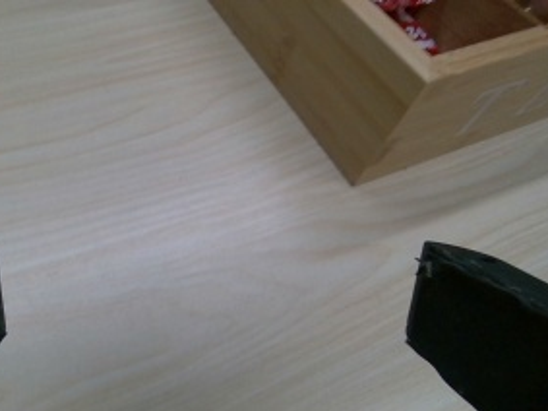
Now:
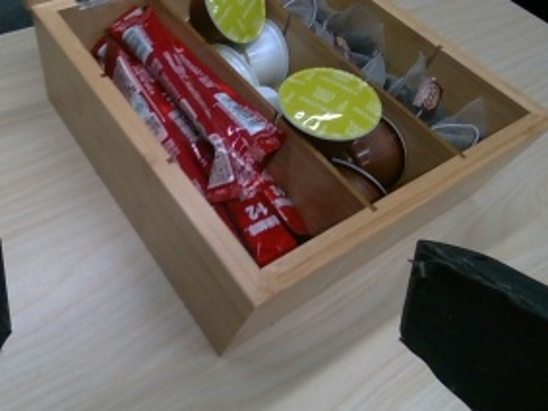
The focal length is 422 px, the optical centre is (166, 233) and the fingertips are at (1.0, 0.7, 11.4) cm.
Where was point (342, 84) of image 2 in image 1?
out of view
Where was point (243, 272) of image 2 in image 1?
[412, 56]
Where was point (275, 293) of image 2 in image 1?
[448, 76]
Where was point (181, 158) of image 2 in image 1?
out of view
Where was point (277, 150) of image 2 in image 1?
out of view
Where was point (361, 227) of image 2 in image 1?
[535, 39]
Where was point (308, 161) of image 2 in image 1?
out of view
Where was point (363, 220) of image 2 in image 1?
[536, 33]
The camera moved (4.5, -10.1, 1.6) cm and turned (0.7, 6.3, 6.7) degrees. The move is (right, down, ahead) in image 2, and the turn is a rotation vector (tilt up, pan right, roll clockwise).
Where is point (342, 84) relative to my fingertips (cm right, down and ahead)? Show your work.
Same point in image 1: out of view, so can't triangulate
Depth ≈ 22.6 cm
Right of the camera = (x - centre x) · depth / focal length = (342 - 166) · 22.6 / 422 = 9.4 cm
Down from the camera = (y - centre y) · depth / focal length = (84 - 233) · 22.6 / 422 = -8.0 cm
Offset = (right, down, depth) - fingertips = (9.4, -8.0, 22.6) - (1.0, 0.7, 11.4) = (8.4, -8.7, 11.2) cm
Is that point where the fingertips would close? no
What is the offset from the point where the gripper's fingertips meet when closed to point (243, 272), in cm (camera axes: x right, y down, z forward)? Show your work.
Same point in image 1: (412, 56)
Lens distortion: small
With the camera's turn undone = (412, 56) rotated by (-0.7, -6.3, -6.7) degrees = (332, 48)
Shift in y = 48 - 272 = -224 px
Pixels from centre = 48 - 233 = -185 px
Depth = (focal length · move down - pixels from centre · move ahead) / shift = (422 · (-10.1) - (-185) · 1.6) / (-224) = (-4262.2 - (-296)) / (-224) = -3966.2 / (-224) = 17.7 cm
Right of the camera = (x - centre x) · depth / focal length = (243 - 166) · 17.7 / 422 = 3.2 cm
Down from the camera = (y - centre y) · depth / focal length = (272 - 233) · 17.7 / 422 = 1.6 cm
Offset = (right, down, depth) - fingertips = (3.2, 1.6, 17.7) - (1.0, 0.7, 11.4) = (2.2, 0.9, 6.3) cm
Is that point where the fingertips would close? no
